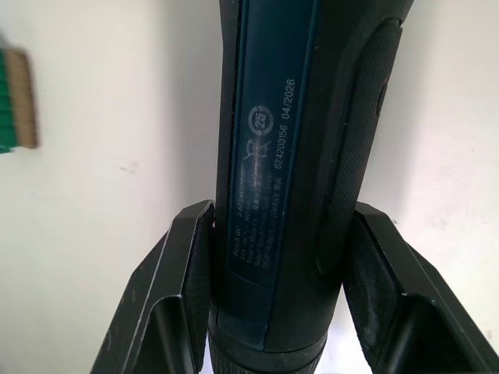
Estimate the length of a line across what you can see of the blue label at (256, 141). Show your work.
True span ≈ 1.4 cm
Edges: (234, 140), (296, 144)
Span in the image = √((296 - 234)² + (144 - 140)²) = 62 px
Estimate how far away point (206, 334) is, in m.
0.08
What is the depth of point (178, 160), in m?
0.13
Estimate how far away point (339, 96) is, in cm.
6.0
